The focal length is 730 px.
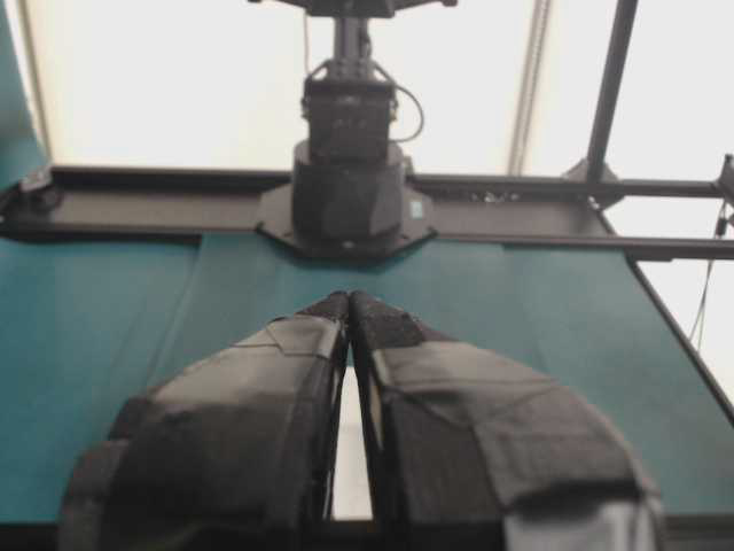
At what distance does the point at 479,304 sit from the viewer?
26.20 inches

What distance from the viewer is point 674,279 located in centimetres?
78.2

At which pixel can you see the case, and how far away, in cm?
(351, 460), 49.4 cm

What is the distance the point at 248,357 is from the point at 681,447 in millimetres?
491

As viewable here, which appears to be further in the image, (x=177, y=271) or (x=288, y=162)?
(x=288, y=162)

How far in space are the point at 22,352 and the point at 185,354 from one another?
0.461ft

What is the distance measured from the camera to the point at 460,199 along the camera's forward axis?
87.0 cm

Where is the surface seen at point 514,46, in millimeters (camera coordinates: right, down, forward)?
(277, -385, 1232)

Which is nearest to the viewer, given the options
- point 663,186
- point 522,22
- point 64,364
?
point 64,364

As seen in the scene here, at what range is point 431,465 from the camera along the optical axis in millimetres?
88

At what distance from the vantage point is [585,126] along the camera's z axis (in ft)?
4.20

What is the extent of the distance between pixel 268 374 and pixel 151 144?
1339 mm

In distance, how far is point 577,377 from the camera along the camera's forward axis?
582 millimetres

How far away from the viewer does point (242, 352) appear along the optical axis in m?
0.11

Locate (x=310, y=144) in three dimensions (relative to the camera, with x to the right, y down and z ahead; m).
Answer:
(-0.043, -0.131, 0.740)

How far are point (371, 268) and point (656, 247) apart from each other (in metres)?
0.30

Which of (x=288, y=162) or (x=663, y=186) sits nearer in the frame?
(x=663, y=186)

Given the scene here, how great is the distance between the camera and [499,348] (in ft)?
2.00
